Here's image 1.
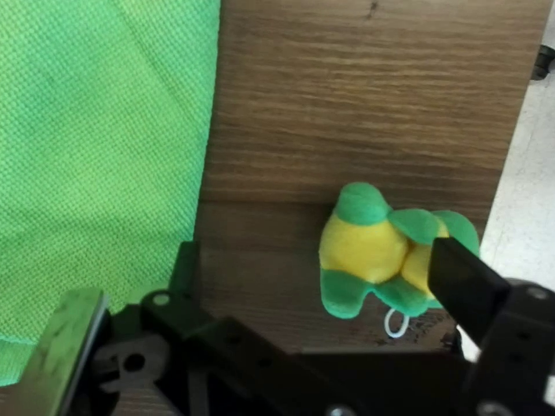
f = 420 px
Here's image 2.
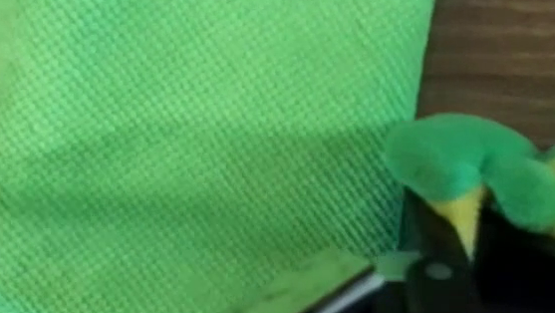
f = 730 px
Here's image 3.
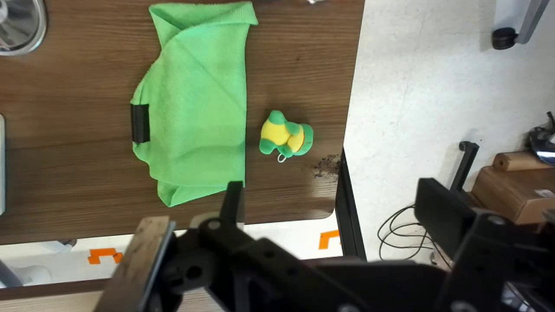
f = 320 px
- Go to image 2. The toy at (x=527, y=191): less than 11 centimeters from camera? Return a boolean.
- false
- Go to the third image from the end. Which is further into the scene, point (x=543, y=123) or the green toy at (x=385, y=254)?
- point (x=543, y=123)
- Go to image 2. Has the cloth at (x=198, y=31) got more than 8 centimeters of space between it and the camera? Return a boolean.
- true
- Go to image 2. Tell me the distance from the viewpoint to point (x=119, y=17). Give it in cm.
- 16.1 centimeters
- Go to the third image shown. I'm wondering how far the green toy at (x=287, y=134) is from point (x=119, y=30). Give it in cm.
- 20.6 centimeters
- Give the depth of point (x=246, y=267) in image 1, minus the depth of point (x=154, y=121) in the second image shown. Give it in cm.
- 3.1 centimeters
